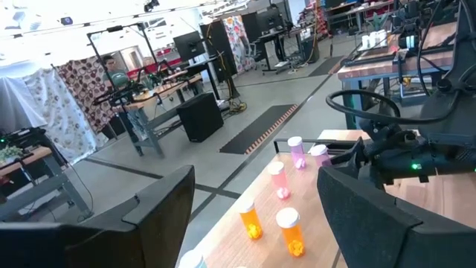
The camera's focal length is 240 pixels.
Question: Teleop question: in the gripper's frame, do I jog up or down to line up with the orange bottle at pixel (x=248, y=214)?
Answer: Down.

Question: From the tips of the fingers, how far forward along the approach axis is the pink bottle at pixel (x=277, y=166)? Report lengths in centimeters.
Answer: Approx. 26.8 cm.

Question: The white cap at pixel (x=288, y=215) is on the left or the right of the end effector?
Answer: Right.

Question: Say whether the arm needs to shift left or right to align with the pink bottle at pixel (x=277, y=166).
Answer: Right.

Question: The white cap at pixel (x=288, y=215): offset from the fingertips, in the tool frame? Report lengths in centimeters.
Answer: 4.9 cm right, then 13.8 cm down, then 14.9 cm forward.

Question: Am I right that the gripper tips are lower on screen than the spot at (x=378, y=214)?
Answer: No.

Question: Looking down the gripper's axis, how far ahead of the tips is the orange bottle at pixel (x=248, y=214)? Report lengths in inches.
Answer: Approx. 7.2 in.

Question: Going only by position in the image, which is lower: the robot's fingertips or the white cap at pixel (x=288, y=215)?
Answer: The white cap at pixel (x=288, y=215).

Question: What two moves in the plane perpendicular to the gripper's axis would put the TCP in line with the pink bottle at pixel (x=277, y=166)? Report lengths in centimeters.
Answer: 5.2 cm right, then 13.1 cm down.

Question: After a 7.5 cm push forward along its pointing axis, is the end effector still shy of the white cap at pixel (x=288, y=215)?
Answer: Yes.

